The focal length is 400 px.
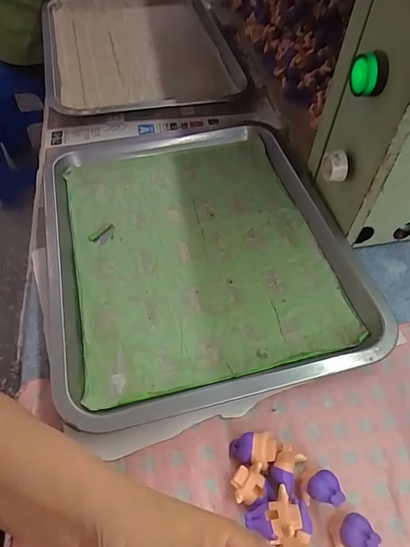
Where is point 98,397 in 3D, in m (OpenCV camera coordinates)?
(-0.077, 0.090, 0.292)

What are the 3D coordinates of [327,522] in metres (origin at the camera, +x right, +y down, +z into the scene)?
(0.078, 0.158, 0.254)

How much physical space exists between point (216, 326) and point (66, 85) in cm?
67.1

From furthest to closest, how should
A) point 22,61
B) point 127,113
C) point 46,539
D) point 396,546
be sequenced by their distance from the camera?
point 22,61, point 127,113, point 396,546, point 46,539

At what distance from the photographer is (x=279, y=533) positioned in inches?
9.16

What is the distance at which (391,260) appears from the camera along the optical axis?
392mm

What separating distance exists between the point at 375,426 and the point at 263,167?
0.997 ft

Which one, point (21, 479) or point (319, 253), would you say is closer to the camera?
point (21, 479)

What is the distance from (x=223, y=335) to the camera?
0.329m

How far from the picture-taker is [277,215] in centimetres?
41.8

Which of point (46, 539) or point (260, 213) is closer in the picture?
point (46, 539)

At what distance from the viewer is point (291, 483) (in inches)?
10.00

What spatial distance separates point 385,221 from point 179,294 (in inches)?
7.97

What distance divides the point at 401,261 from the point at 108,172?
1.064 feet

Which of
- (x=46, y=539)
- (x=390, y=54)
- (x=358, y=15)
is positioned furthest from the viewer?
(x=358, y=15)

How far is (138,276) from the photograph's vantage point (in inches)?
14.38

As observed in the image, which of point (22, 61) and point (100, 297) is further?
point (22, 61)

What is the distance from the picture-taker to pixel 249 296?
1.166 feet

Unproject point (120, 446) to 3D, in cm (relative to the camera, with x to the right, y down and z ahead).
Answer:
(-5.7, 11.8, 27.1)

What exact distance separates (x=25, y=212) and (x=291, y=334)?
140.6 cm

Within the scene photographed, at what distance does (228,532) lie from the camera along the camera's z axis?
0.191 meters

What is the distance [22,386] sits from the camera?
30.2cm

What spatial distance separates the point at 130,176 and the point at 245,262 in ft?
0.566
